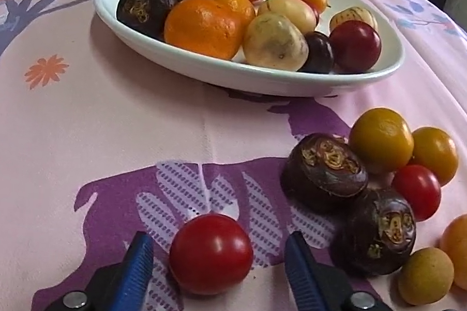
Q1. If the aim is to nudge the small red tomato seen at (x=212, y=253) so it ends up further from the large dark purple fruit seen at (x=376, y=239), should the gripper contact the small red tomato seen at (x=212, y=253) on its left or right side from the camera's perspective?
A1. Right.

Q2. Suppose I rotate this shot 90° clockwise to make it portrait. Will the small red tomato seen at (x=212, y=253) sit higher or lower in the frame than the large dark purple fruit seen at (x=376, y=239)?
A2. Higher.

